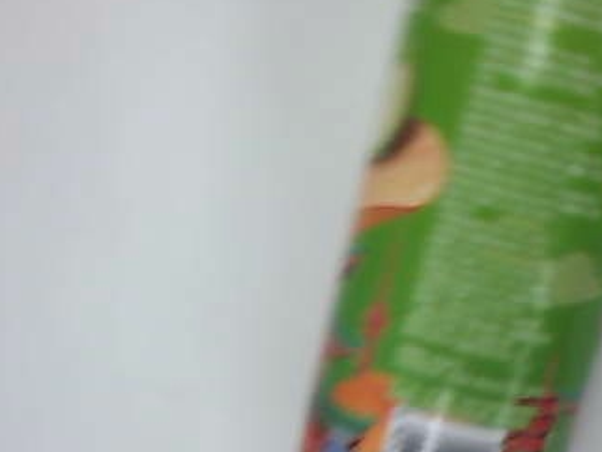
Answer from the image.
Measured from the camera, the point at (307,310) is 25 cm away.
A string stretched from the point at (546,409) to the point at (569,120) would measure 6 cm.
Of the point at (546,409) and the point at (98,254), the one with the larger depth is the point at (98,254).
